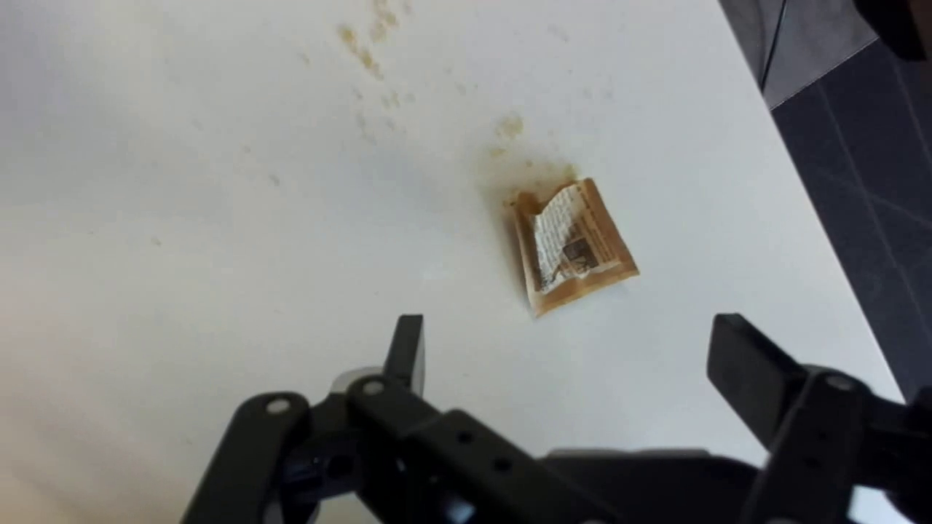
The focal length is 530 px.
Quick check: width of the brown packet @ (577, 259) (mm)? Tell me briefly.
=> The width across the brown packet @ (577, 259) works out to 40 millimeters.
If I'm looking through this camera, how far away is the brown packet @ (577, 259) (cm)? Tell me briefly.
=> Seen from the camera, the brown packet @ (577, 259) lies at a depth of 22.5 centimeters.
